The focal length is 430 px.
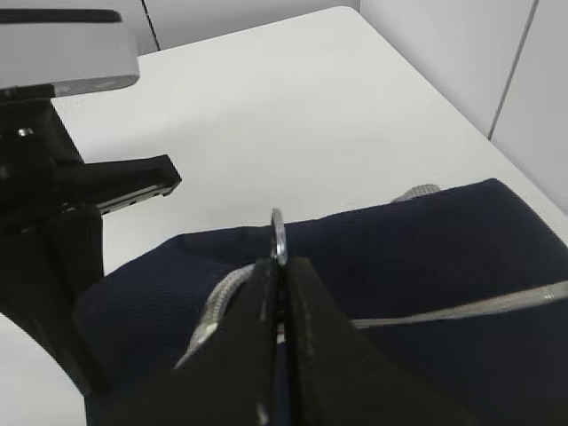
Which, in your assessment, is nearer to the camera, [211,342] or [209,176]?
[211,342]

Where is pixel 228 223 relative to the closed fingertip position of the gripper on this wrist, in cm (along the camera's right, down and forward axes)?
(-6.3, 0.4, 36.2)

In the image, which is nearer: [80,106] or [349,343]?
[349,343]

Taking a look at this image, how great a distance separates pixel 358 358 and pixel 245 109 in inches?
22.81

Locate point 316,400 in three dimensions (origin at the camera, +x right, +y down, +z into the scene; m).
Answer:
(0.004, 0.028, 0.060)

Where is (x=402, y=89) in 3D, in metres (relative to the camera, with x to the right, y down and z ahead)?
(0.165, -0.153, 0.621)

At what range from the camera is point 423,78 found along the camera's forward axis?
63.2 centimetres

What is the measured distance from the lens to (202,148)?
57.7 centimetres

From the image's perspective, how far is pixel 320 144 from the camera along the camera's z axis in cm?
55.9

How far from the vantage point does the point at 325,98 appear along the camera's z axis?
625mm

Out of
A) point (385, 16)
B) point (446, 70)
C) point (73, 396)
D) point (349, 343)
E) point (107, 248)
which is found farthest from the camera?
point (385, 16)

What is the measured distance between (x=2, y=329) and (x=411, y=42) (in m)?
0.63

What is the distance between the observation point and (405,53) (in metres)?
0.68

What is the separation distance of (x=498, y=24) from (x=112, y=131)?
506mm

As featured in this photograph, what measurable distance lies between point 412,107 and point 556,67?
197mm

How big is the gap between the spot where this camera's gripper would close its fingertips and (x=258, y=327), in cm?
3.8

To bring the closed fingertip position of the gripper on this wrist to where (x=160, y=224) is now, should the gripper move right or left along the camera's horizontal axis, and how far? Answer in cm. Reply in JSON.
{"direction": "left", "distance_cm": 14.1}

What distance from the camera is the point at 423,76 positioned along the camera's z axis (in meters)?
0.64

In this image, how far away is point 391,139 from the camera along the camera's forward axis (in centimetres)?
55.0

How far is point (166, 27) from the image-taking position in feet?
2.60

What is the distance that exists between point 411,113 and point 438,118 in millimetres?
36

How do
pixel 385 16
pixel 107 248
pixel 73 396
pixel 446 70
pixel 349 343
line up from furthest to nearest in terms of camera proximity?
pixel 385 16 → pixel 446 70 → pixel 107 248 → pixel 73 396 → pixel 349 343

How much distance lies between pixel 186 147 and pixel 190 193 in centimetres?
8.7

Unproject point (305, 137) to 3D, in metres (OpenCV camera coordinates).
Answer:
(0.026, -0.079, 0.572)

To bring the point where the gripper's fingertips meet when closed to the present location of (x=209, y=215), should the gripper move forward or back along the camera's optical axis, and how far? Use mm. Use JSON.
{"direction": "forward", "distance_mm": 374}

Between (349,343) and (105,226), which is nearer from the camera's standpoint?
(349,343)

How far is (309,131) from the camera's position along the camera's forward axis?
578mm
